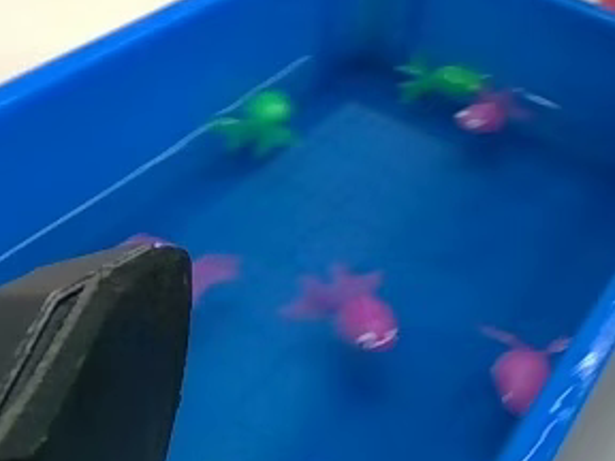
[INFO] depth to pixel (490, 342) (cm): 28.1
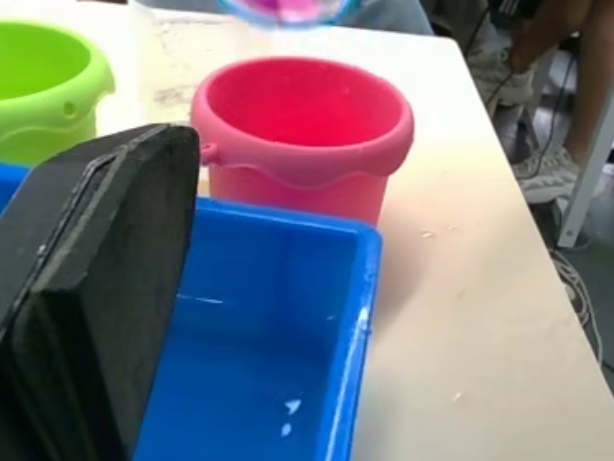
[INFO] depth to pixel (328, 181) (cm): 30.2
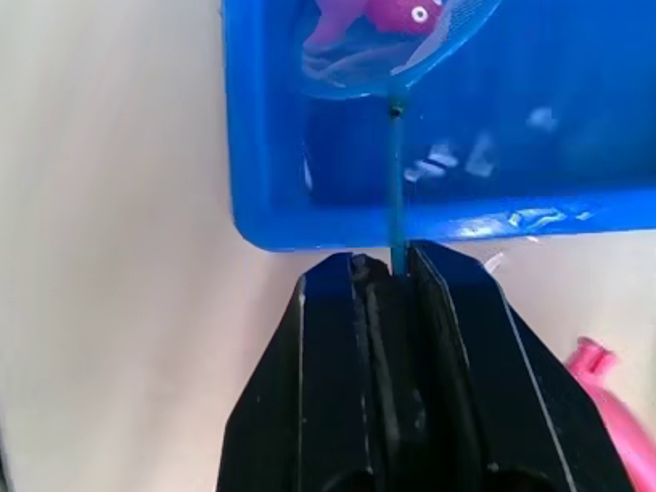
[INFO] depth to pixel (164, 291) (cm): 24.0
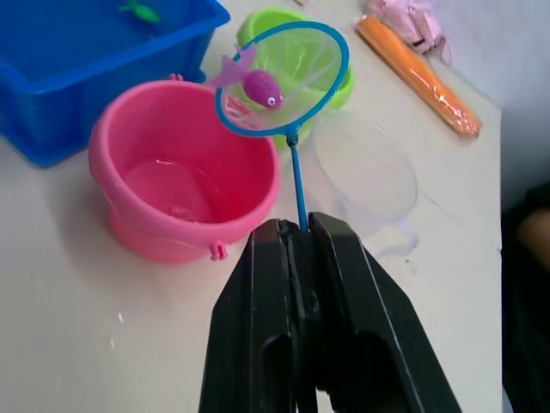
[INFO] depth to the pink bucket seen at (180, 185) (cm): 26.1
